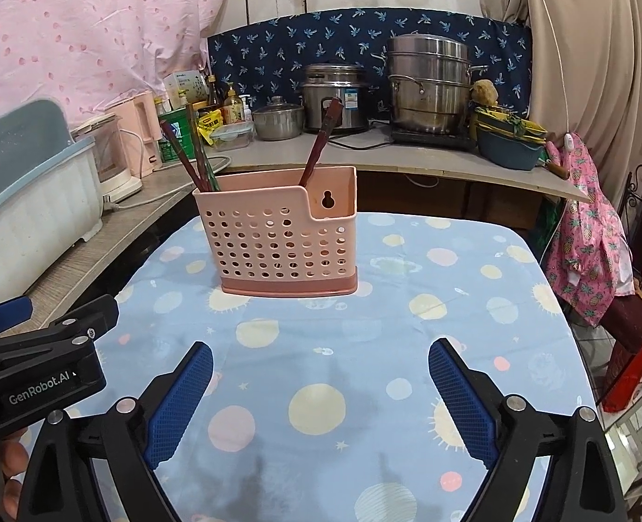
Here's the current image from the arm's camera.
[request] From where this photo was taken, how far away is pixel (250, 217)? [inches]
[reply] It's roughly 12.0 inches from the lens.
[request] Need the closer of pixel (557, 382) and pixel (271, 129) to the camera.
[reply] I'd say pixel (557, 382).
[request] Which has the larger distance to the camera, pixel (368, 371) or pixel (441, 364)?
[reply] Pixel (368, 371) is deeper.
[request] Given pixel (249, 45) and pixel (471, 55), return the one farther from the camera.
[reply] pixel (249, 45)
[request] How far do you reckon pixel (441, 364) is from pixel (271, 129)? [inches]
[reply] approx 38.5 inches
[request] Give an estimate of the distance between pixel (368, 371) and pixel (249, 45). [inches]
[reply] Just about 53.1 inches.
